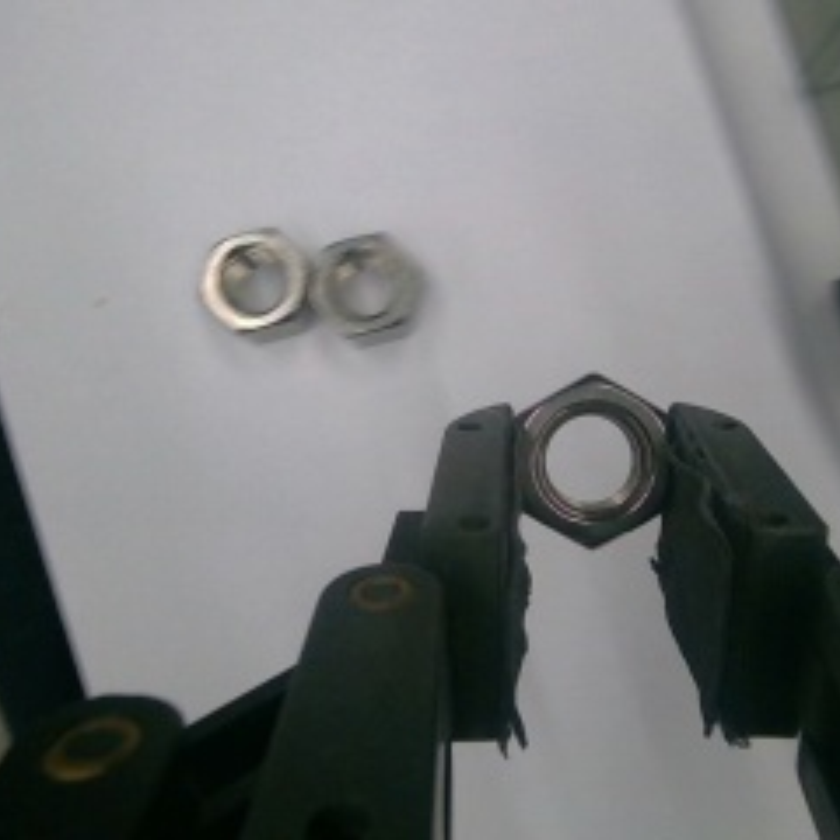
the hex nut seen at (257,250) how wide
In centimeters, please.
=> 2.3
